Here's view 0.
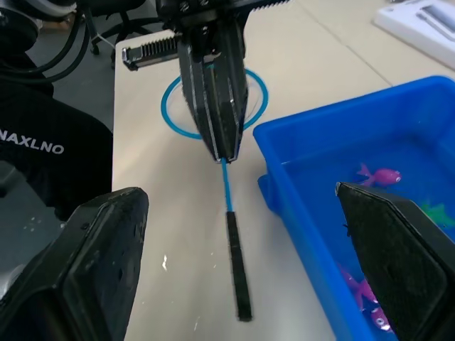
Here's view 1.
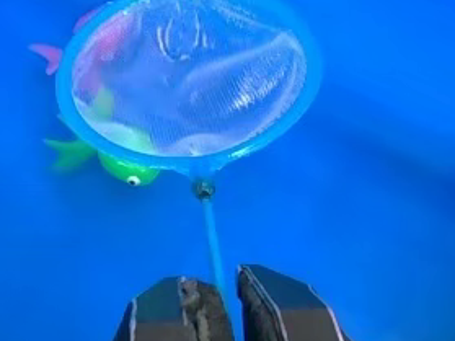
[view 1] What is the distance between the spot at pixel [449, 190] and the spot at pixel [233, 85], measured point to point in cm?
8.4 centimetres
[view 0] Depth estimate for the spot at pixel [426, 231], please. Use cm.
6.1 centimetres
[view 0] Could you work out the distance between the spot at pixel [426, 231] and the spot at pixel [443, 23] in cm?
49.5 centimetres
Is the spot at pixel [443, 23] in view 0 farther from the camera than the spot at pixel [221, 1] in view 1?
yes
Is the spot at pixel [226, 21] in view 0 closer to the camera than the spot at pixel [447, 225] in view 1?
yes
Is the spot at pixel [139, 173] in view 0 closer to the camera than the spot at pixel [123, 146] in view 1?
no
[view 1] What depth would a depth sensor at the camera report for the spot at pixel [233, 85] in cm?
18.4 centimetres
